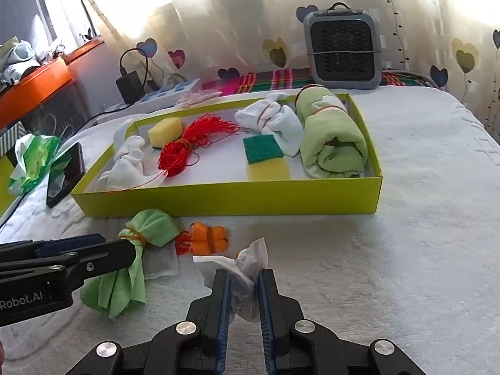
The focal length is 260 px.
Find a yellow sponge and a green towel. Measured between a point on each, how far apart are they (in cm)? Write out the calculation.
Yellow sponge: pixel (166, 131), depth: about 28.4 cm
Green towel: pixel (108, 293), depth: about 15.0 cm
Offset across the image: about 14.7 cm
Depth offset = 28.4 - 15.0 = 13.4 cm
Distance = sqrt(offset across the image^2 + depth offset^2) = sqrt(14.7^2 + 13.4^2) = 19.9 cm
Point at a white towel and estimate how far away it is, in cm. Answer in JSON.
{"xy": [264, 116], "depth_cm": 23.7}
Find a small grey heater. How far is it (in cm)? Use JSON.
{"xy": [342, 38], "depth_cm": 29.8}
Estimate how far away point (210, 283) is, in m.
0.13
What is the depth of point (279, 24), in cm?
40.7
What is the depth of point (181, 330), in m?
0.08
